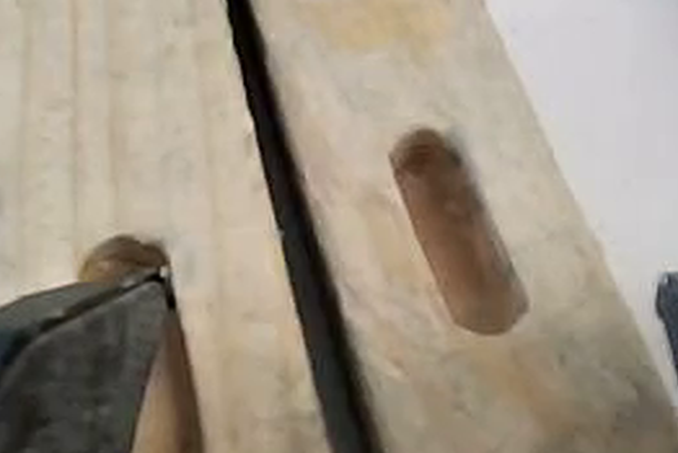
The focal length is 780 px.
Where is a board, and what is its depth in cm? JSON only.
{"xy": [518, 410], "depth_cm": 8.9}
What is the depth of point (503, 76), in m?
0.12
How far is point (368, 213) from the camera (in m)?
0.10
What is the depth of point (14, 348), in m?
0.07
